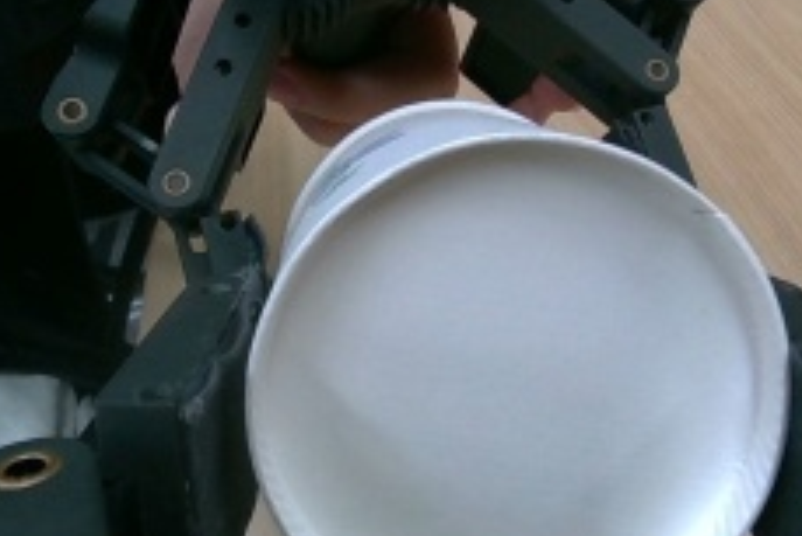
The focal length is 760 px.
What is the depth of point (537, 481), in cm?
7.9
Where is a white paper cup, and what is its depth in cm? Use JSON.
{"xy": [520, 390], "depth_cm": 7.8}
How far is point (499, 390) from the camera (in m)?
0.078
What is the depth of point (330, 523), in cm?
7.8
